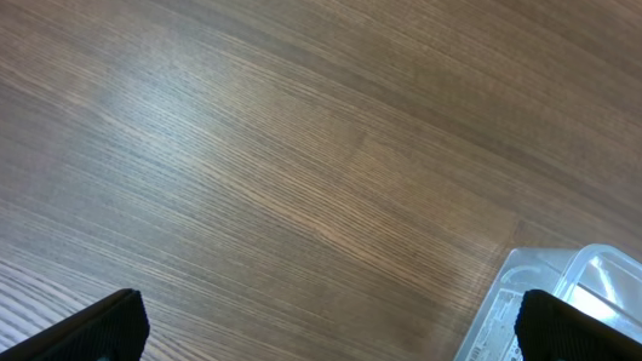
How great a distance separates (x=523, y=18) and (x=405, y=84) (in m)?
0.14

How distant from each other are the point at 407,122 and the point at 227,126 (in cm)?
15.9

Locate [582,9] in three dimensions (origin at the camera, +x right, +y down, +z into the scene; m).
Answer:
(0.264, -0.174, 0.380)

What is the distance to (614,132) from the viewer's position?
14.67 inches

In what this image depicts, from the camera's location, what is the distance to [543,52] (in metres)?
0.37

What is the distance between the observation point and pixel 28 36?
325mm

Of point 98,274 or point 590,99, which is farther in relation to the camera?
point 590,99

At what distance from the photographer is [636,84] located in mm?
380

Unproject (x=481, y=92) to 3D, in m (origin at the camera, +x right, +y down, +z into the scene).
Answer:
(0.151, -0.083, 0.362)

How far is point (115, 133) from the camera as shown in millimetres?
326

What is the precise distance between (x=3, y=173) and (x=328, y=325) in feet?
0.94

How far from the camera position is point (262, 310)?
0.33m

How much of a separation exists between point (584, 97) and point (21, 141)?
50.3 centimetres

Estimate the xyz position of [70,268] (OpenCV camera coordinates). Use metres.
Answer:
(-0.195, 0.068, 0.314)

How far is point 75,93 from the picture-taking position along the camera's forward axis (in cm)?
32.5

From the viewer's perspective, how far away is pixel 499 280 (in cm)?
34.7

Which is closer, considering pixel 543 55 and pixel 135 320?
pixel 135 320

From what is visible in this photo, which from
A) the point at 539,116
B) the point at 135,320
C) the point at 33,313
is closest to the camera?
the point at 135,320

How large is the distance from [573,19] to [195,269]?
0.43 metres

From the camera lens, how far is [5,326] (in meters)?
0.31

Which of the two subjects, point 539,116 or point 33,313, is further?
point 539,116

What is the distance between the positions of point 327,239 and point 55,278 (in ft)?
0.71

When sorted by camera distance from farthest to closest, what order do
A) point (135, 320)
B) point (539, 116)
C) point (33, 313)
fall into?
point (539, 116)
point (33, 313)
point (135, 320)
